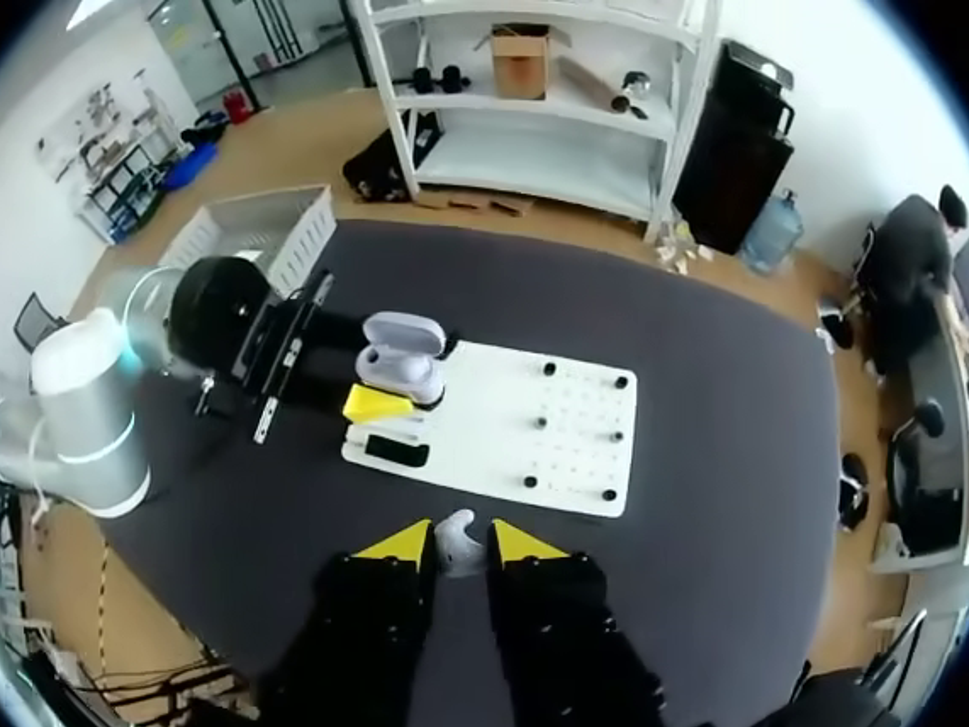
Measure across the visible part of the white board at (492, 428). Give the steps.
Physical size ~ 15.8 cm
Edges: (481, 494), (506, 348)
Size in the image = sqrt((506 - 481)**2 + (494 - 348)**2) = 148 px
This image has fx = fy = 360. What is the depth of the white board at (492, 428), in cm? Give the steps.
Depth = focal length * physical size / size in the image = 360 * 15.8 / 148 = 38.4 cm
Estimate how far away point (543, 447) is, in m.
0.352
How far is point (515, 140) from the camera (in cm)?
148.3
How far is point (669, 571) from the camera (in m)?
0.298
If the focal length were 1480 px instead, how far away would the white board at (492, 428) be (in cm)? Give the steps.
Depth = focal length * physical size / size in the image = 1480 * 15.8 / 148 = 158.0 cm
